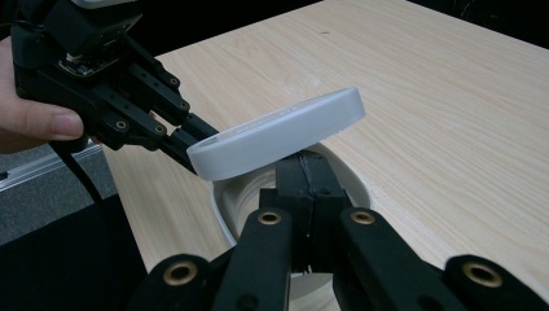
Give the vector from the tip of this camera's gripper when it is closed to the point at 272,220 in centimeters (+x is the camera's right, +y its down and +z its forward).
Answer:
(-0.9, 0.9, -3.9)

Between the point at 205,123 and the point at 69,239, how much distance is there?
0.26m

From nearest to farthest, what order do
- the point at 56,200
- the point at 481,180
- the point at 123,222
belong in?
the point at 481,180 < the point at 123,222 < the point at 56,200

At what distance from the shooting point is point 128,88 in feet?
0.68

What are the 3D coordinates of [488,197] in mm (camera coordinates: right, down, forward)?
(196, 38, 254)

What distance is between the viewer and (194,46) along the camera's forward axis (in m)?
0.46

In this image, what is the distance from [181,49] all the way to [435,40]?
406mm

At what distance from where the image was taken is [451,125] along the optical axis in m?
0.32

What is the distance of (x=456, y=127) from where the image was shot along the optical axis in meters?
0.32

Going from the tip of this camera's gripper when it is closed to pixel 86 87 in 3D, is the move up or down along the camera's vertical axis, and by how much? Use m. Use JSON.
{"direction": "up", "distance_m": 0.050}

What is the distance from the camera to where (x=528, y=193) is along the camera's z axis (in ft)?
0.84

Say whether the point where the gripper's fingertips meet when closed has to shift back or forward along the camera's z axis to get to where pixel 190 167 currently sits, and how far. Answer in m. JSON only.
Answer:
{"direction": "forward", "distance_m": 0.094}

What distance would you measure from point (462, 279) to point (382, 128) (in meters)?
0.28

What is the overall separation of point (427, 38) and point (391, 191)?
1.051ft

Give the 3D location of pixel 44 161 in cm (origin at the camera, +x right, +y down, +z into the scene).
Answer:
(-91.5, 2.0, 111.4)

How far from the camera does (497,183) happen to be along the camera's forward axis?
0.867ft

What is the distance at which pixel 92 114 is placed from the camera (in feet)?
0.55

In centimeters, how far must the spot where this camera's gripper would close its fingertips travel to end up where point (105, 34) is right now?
14.9

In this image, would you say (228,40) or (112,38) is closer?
(112,38)

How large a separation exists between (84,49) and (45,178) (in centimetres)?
118.0

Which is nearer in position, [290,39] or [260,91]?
[260,91]

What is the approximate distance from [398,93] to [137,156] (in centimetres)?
32.1

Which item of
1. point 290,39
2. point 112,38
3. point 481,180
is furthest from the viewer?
point 290,39

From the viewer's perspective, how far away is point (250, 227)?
2.75 inches

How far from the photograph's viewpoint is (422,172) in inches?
10.81

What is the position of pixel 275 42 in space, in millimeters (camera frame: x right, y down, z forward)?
(3, -186, 456)
